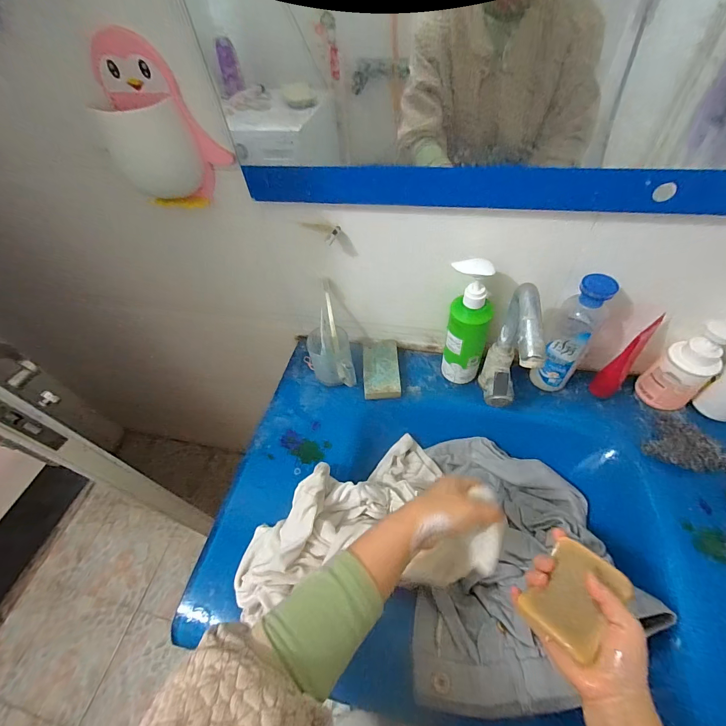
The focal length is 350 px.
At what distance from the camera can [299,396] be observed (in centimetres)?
64.1

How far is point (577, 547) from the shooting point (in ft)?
1.28

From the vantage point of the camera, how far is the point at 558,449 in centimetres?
58.7

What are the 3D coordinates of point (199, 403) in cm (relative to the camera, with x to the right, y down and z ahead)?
(-68.7, 17.0, 146.4)

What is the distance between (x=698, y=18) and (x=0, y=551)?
265.9cm

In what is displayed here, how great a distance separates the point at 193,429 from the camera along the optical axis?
1.45 m

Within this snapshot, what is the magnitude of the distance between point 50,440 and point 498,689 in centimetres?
64.4

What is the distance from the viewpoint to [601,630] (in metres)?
0.33

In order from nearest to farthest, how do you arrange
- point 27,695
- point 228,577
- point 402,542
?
point 402,542
point 228,577
point 27,695

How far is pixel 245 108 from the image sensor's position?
69.62 inches

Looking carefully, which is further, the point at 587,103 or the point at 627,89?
the point at 627,89

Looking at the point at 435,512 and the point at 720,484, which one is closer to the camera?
the point at 435,512

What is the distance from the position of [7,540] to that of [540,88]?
83.25 inches

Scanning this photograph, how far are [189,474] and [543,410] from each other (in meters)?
1.37

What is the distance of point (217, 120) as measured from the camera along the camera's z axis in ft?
1.43

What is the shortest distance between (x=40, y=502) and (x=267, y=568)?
145.5 cm

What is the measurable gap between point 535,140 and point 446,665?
1.00 metres

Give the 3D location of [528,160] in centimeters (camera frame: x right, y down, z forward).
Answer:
(39.5, -48.3, 83.0)

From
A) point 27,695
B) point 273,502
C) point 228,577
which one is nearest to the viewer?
point 228,577

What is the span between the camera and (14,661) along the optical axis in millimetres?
1040

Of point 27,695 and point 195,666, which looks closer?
point 195,666

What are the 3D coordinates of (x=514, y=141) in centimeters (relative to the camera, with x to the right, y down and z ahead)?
(35.1, -51.5, 80.7)

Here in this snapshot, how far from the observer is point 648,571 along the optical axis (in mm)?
459
